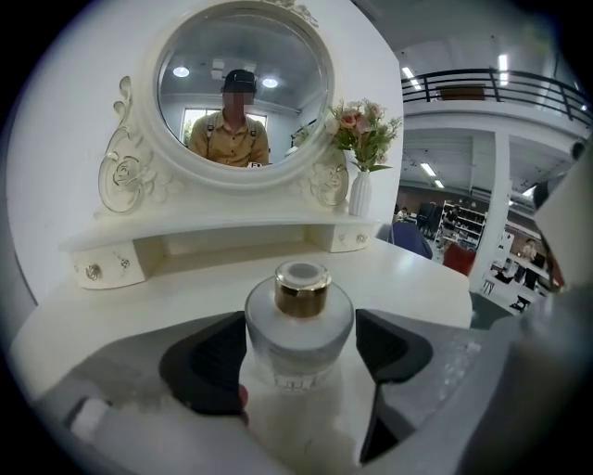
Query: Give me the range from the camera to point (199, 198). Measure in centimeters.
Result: 26
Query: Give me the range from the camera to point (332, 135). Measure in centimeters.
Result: 31
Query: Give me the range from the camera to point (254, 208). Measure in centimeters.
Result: 32
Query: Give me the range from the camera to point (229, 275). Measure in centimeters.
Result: 23
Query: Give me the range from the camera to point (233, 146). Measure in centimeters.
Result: 78
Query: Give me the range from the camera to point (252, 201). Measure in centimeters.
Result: 31
